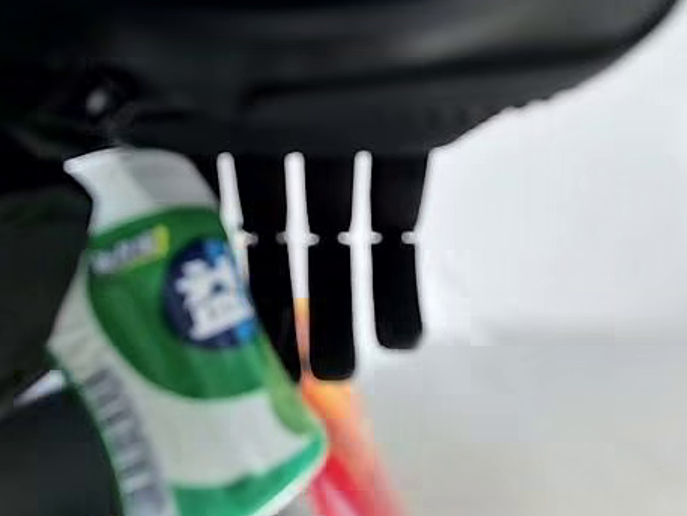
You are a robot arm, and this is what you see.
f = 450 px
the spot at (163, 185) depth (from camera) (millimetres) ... 91
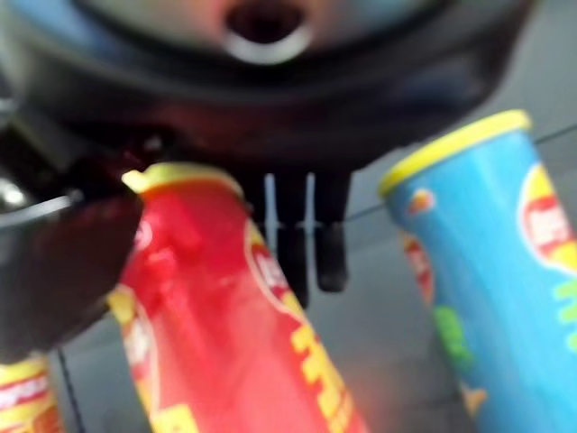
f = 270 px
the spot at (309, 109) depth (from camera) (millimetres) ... 52
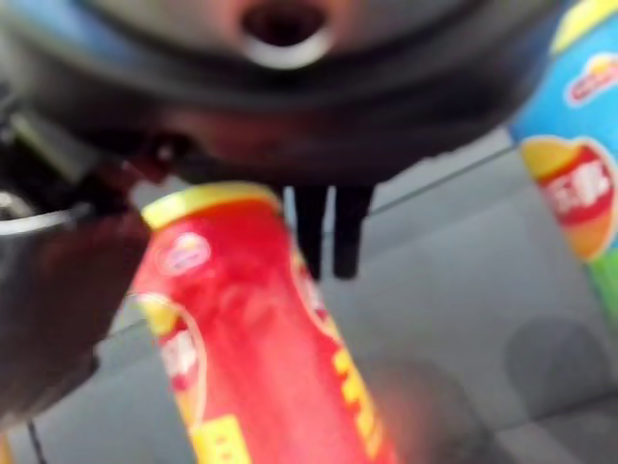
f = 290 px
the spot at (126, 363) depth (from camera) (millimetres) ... 318
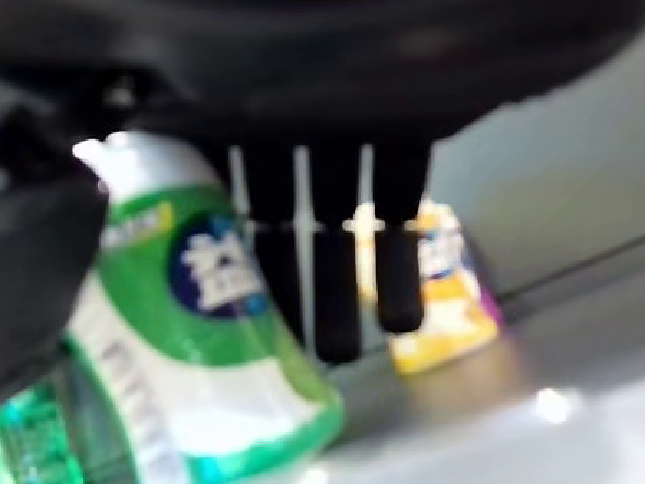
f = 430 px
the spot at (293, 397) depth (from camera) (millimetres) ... 87
